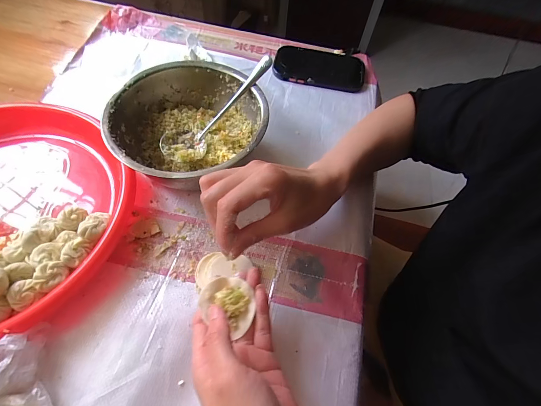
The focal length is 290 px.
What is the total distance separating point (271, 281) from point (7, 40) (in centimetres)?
62.5

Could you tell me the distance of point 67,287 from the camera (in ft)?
0.88

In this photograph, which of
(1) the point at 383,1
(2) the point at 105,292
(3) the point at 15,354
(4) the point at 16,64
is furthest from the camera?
(1) the point at 383,1

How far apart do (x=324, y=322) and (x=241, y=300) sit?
3.80 inches

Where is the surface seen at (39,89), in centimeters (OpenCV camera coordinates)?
(-36.0, -17.7, 44.6)

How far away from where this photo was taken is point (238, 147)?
1.265 feet

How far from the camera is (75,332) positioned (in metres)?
0.28

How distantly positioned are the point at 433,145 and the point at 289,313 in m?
0.26

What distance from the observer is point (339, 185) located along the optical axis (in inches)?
11.40

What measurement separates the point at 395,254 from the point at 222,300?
445 millimetres

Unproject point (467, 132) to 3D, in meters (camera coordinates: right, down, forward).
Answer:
(0.210, -0.076, 0.305)

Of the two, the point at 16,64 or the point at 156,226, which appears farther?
the point at 16,64

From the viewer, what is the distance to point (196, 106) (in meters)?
0.42

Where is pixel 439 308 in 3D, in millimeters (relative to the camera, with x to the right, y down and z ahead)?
(197, 122, 333)

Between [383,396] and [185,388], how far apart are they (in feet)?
1.20

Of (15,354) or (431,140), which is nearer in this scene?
(15,354)

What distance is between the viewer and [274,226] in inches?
9.79

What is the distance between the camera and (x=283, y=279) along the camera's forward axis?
31.4 centimetres

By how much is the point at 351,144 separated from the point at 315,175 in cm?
8.6

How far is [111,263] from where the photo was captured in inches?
12.23

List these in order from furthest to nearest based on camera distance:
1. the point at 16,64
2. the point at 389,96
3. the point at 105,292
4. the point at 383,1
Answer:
the point at 389,96 → the point at 383,1 → the point at 16,64 → the point at 105,292

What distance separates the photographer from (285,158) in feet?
1.31
